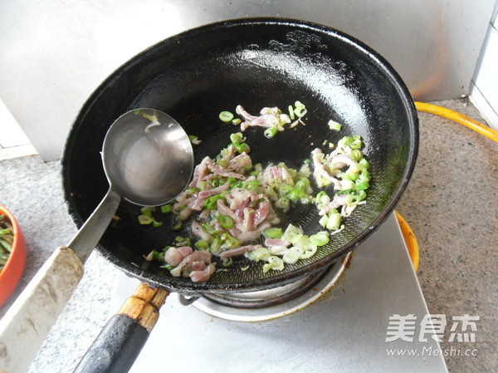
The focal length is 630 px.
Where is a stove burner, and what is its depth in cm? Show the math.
Pixel: (273, 297)
Edge pixels: (198, 309), (348, 266)
Span in pixels = √((348 - 198)² + (309 - 266)²) = 156 px
Actual span ≈ 15.4 cm
Depth = focal length × actual span / span in pixels = 630 × 15.4 / 156 = 62.2 cm
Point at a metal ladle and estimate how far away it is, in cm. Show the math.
Pixel: (139, 169)
Edge pixels: (79, 257), (172, 119)
Span in pixels = √((172 - 79)² + (257 - 119)²) = 166 px
Actual span ≈ 17.6 cm
Depth = focal length × actual span / span in pixels = 630 × 17.6 / 166 = 66.8 cm
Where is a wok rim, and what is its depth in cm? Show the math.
Pixel: (278, 277)
Edge pixels: (79, 227), (412, 100)
Span in pixels = √((412 - 79)² + (227 - 100)²) = 356 px
Actual span ≈ 31.0 cm
Depth = focal length × actual span / span in pixels = 630 × 31.0 / 356 = 54.9 cm
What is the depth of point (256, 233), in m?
0.644
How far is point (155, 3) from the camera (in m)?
0.713
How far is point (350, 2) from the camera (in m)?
0.722
